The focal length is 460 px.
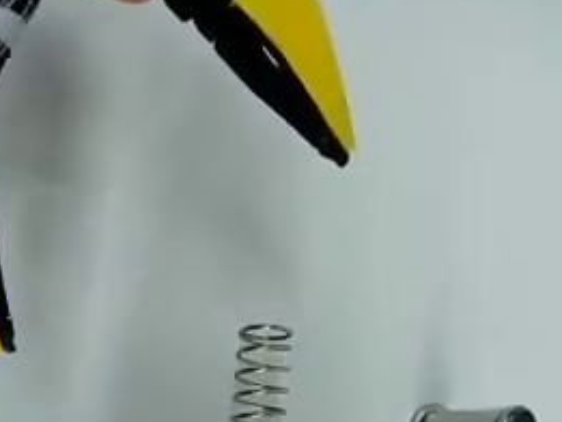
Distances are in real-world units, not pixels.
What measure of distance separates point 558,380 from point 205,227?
16.3 cm

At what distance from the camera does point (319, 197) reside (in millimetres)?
187

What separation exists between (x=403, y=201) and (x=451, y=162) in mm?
36

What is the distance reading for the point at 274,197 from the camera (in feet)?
0.61

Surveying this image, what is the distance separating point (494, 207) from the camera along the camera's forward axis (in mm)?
195

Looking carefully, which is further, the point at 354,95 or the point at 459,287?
the point at 354,95

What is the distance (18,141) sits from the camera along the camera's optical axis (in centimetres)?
19.0

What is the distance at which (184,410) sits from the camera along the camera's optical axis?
0.467 feet

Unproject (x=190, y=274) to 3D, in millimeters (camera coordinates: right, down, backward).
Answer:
(-33, 23, -166)

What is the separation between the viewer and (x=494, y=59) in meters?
0.24

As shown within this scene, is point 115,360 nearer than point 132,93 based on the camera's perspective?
Yes

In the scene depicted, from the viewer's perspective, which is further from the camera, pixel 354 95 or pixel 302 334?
pixel 354 95

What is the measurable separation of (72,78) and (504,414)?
22.9cm

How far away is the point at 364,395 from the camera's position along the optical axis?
15.1 cm

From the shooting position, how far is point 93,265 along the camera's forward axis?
16.4 centimetres

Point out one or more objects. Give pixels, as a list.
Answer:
- spring (263, 397)

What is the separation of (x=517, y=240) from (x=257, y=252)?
11.8 centimetres

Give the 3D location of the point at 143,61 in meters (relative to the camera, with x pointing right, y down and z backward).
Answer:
(-0.068, -0.078, -0.217)
